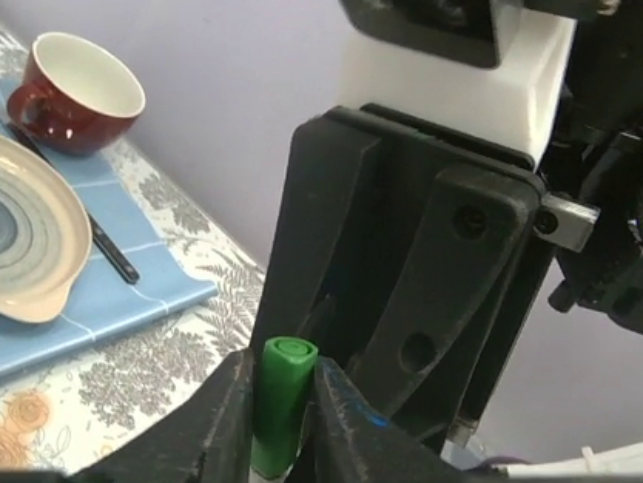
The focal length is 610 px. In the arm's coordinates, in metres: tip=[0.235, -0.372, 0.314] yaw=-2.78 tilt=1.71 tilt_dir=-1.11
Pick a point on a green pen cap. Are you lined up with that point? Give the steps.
Green pen cap: at (289, 360)
Spot straight below the gripper: below the picture
Gap right in the picture ≈ -0.007 m
Gap up in the picture ≈ -0.009 m (measured in the arm's xy plane; from this camera angle, the point appears above the landing spot)
Picture right, in the arm's axes = (cos(yaw), sin(yaw)) = (cos(-2.78), sin(-2.78)) = (-0.935, -0.354)
Picture up, in the arm's axes = (-sin(yaw), cos(yaw)) = (0.354, -0.935)
Move = gap right × picture right + gap up × picture up = -0.007 × (-0.935, -0.354) + (-0.009) × (0.354, -0.935) = (0.003, 0.011) m
Target = tip + move = (0.235, -0.372) + (0.003, 0.011) = (0.238, -0.361) m
Length of the move = √(0.003² + 0.011²) = 0.011 m
Lined up (within 0.02 m)? 0.011 < 0.02, so yes
